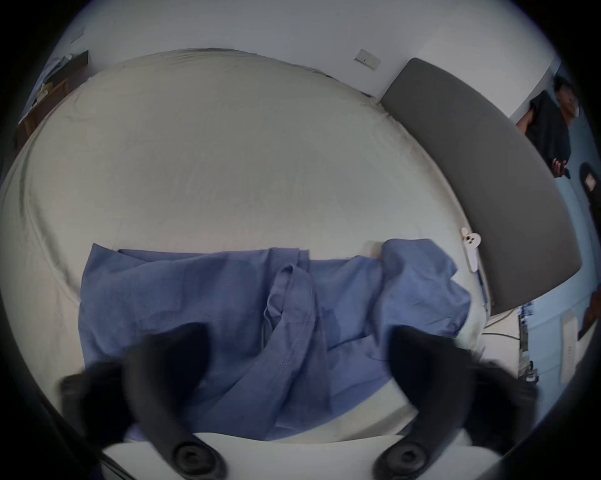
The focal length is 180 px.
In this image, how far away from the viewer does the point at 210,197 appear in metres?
0.171

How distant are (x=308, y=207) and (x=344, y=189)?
0.278 feet

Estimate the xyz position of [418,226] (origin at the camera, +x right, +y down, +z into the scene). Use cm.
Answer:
(24.5, -3.0, 32.0)

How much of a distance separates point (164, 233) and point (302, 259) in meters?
0.138

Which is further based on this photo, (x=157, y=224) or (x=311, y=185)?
(x=311, y=185)

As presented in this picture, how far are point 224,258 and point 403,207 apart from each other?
13.49 inches

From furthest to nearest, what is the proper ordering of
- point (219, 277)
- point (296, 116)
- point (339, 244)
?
point (296, 116)
point (339, 244)
point (219, 277)

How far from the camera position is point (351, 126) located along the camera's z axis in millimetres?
423

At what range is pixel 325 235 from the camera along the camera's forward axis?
0.684 ft

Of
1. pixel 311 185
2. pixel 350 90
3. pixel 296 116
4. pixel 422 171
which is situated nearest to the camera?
pixel 311 185

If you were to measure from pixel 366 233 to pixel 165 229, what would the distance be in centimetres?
24.4

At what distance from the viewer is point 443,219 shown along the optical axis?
417mm

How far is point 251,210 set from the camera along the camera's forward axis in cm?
18.3

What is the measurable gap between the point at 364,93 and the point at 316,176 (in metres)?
1.256

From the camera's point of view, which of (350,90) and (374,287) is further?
(350,90)

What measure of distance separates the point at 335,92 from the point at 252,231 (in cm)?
80.9

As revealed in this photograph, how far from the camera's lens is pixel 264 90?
0.347m

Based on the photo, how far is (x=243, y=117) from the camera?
10.08 inches

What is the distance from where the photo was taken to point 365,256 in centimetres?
22.2

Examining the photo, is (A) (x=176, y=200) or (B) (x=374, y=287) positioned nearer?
(A) (x=176, y=200)

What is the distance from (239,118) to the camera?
0.820 ft

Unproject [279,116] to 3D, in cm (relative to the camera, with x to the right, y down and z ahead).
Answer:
(-4.2, -25.2, 30.0)

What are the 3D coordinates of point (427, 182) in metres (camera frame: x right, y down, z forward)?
(0.439, -0.205, 0.495)
